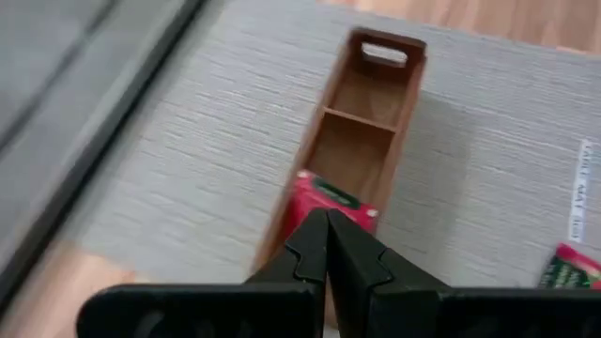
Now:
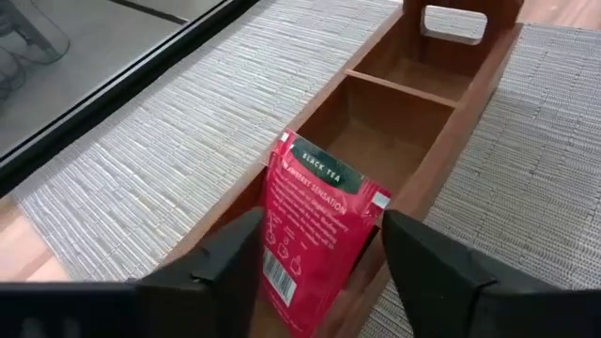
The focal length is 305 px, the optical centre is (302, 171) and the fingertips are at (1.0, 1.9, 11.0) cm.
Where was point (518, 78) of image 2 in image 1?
[429, 79]
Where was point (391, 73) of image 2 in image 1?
[344, 87]
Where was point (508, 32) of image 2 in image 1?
[420, 63]
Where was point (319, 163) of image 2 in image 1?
[332, 193]
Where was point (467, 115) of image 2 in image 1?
[402, 136]
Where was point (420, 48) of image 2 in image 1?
[362, 65]
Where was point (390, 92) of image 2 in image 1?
[354, 122]
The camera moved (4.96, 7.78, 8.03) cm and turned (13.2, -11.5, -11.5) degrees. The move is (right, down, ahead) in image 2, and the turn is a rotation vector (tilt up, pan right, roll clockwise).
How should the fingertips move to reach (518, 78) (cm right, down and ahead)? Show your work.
In image 1: (429, 79)
Lens distortion: small
With the camera's turn undone = (429, 79) rotated by (-13.2, 11.5, 11.5) degrees = (513, 181)
Disparity in y = 181 - 78 = 103 px
Pixels from centre = 181 - 171 = 10 px
Depth = (focal length * move down - pixels from centre * move ahead) / disparity = (305 * 7.78 - 10 * 8.03) / 103 = (2372.9 - 80.3) / 103 = 2292.6 / 103 = 22.3 cm
Right of the camera ~ 16.0 cm
Down from the camera ~ -6.9 cm
From the fingertips = (right, down, depth) - fingertips = (16.0, -6.9, 22.3) - (1.0, 1.9, 11.0) = (15.0, -8.8, 11.3) cm
Between the fingers? no
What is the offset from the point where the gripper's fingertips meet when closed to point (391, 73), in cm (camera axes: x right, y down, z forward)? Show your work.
In image 1: (344, 87)
Lens distortion: small
With the camera's turn undone = (344, 87) rotated by (-13.2, 11.5, 11.5) degrees = (416, 173)
Disparity in y = 173 - 73 = 100 px
Pixels from centre = 173 - 171 = 2 px
Depth = (focal length * move down - pixels from centre * move ahead) / disparity = (305 * 7.78 - 2 * 8.03) / 100 = (2372.9 - 16.06) / 100 = 2356.84 / 100 = 23.6 cm
Right of the camera = (x - centre x) * depth / focal length = (391 - 302) * 23.6 / 305 = 6.9 cm
Down from the camera = (y - centre y) * depth / focal length = (73 - 171) * 23.6 / 305 = -7.6 cm
From the fingertips = (right, down, depth) - fingertips = (6.9, -7.6, 23.6) - (1.0, 1.9, 11.0) = (5.9, -9.5, 12.6) cm
Between the fingers? no
